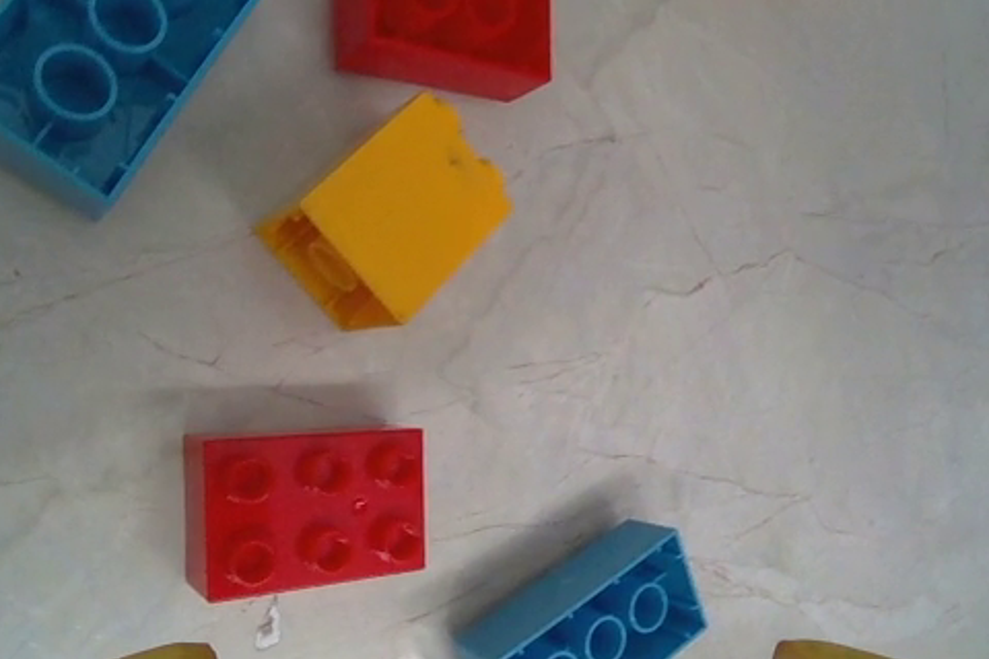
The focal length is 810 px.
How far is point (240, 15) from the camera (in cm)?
15.2
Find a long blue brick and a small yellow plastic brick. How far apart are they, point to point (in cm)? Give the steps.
Long blue brick: at (89, 58), depth ≈ 14.1 cm
Small yellow plastic brick: at (413, 202), depth ≈ 16.4 cm
Offset across the image ≈ 5.8 cm
Depth offset = 16.4 - 14.1 = 2.3 cm
Distance = sqrt(offset across the image^2 + depth offset^2) = sqrt(5.8^2 + 2.3^2) = 6.2 cm
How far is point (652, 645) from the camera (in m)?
0.216
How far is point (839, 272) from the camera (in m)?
0.292
